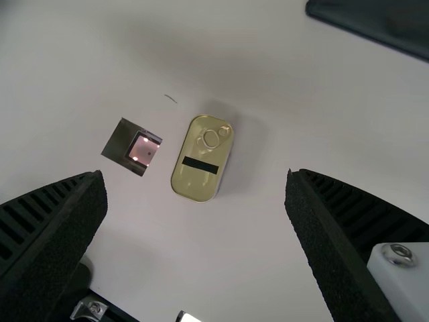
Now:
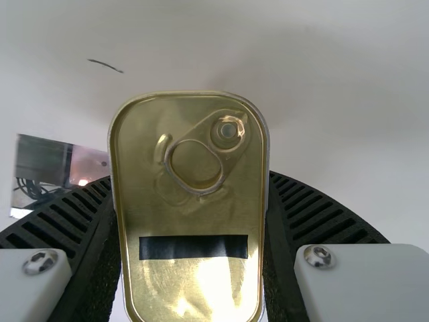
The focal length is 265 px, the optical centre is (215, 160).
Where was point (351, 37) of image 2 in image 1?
[286, 112]
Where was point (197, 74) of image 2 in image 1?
[209, 111]
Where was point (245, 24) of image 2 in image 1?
[237, 95]
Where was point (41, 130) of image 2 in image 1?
[132, 118]
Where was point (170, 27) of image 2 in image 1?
[204, 89]
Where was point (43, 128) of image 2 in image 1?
[133, 118]
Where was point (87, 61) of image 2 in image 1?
[163, 95]
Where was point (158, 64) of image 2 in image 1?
[194, 103]
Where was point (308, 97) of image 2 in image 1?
[259, 134]
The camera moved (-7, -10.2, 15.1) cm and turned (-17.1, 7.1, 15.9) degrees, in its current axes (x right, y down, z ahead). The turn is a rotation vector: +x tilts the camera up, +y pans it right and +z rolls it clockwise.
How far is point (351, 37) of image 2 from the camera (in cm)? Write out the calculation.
Match in image 1: (286, 112)
Lens distortion: small
With the camera's turn undone = (286, 112) rotated by (17.1, -7.1, -15.9) degrees = (229, 10)
Shift in x = 229 − 351 = -122 px
Pixels from centre = 229 − 215 = 14 px
Depth = (focal length × move right − pixels from centre × move ahead) ÷ shift = (265 × (-7) − 14 × 15.1) ÷ (-122) = (-1855 − 211.4) ÷ (-122) = -2066.4 ÷ (-122) = 16.9 cm
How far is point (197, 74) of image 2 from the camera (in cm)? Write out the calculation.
Match in image 1: (209, 111)
Lens distortion: small
With the camera's turn undone = (209, 111) rotated by (17.1, -7.1, -15.9) degrees = (147, 30)
Shift in x = 147 − 197 = -50 px
Pixels from centre = 147 − 215 = -68 px
Depth = (focal length × move right − pixels from centre × move ahead) ÷ shift = (265 × (-7) − (-68) × 15.1) ÷ (-50) = (-1855 − (-1026.8)) ÷ (-50) = -828.2 ÷ (-50) = 16.6 cm
